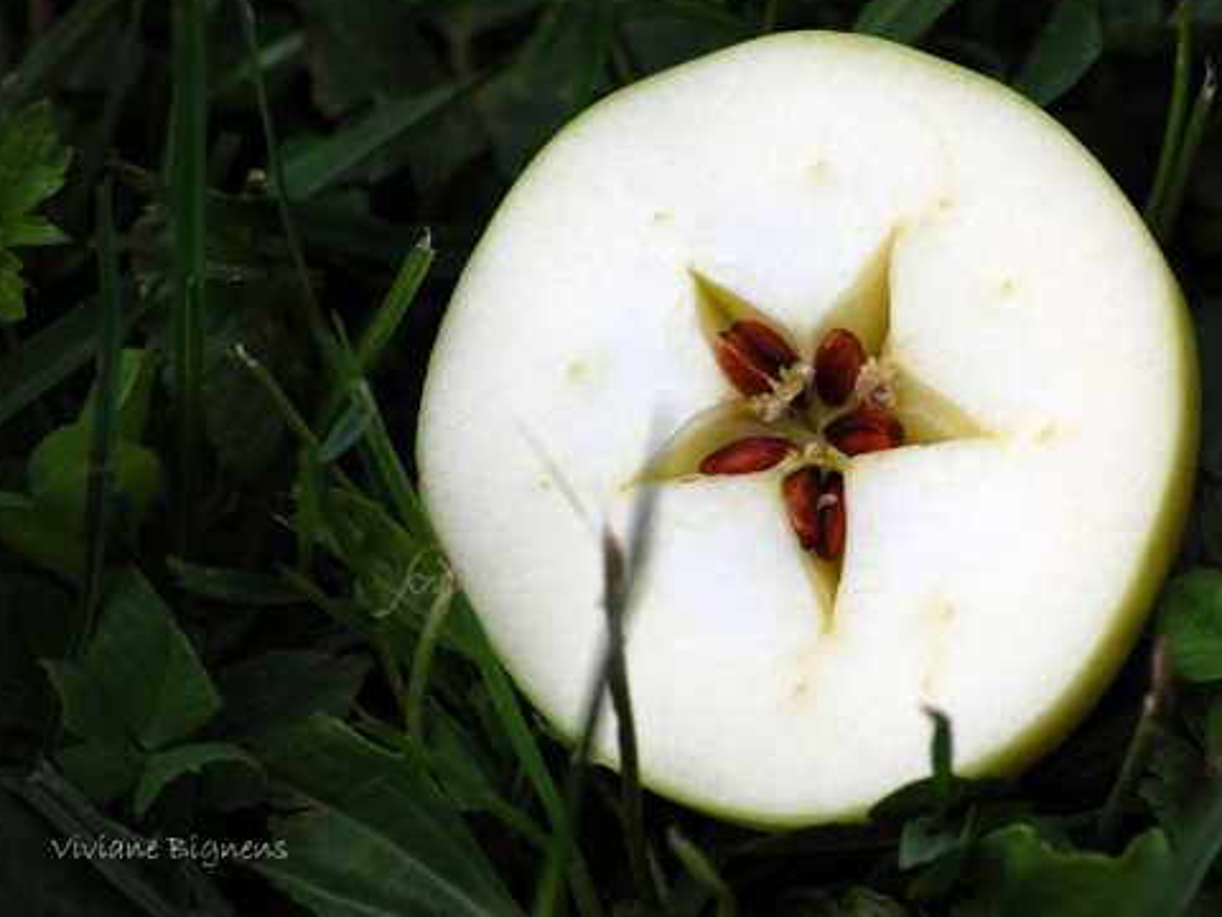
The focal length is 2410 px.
how wide is the halved apple, more than 10 cm? No.
